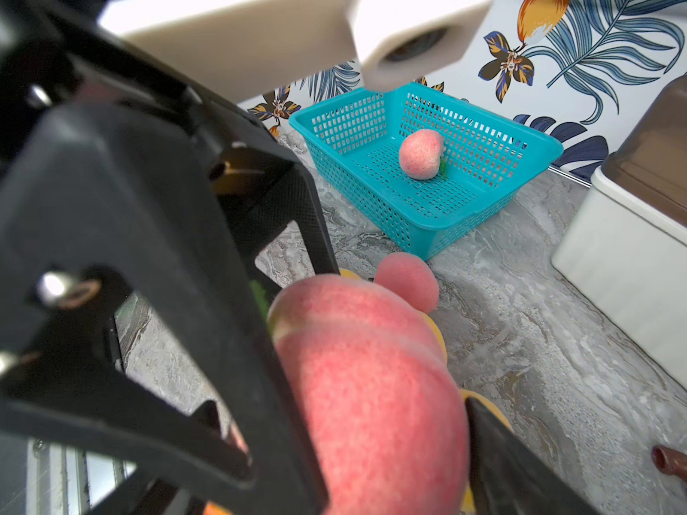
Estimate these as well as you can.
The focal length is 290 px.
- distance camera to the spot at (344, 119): 21.3 inches
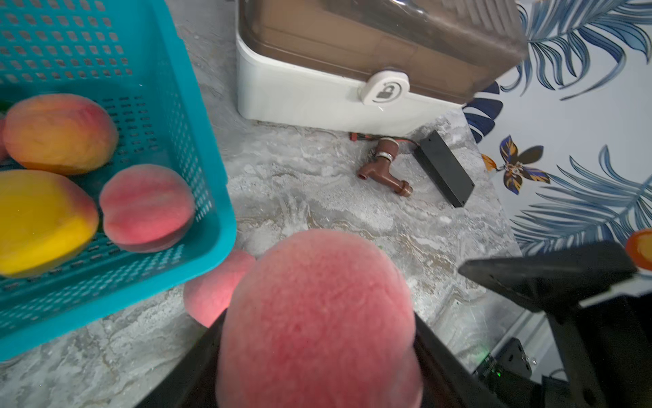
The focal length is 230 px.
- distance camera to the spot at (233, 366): 2.6 inches
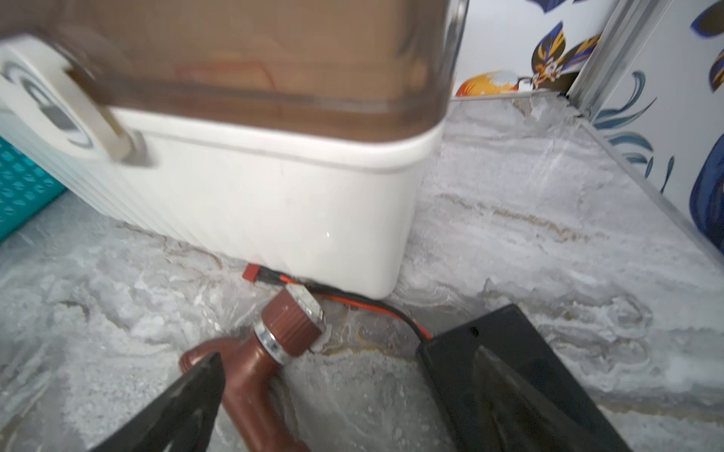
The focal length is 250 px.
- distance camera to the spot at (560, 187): 9.8 inches
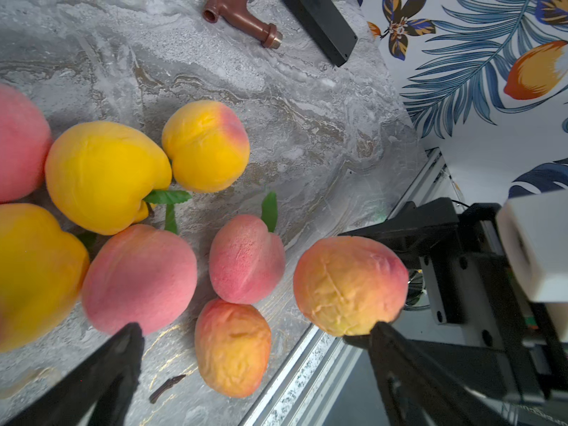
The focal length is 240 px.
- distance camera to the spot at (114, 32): 8.2 inches
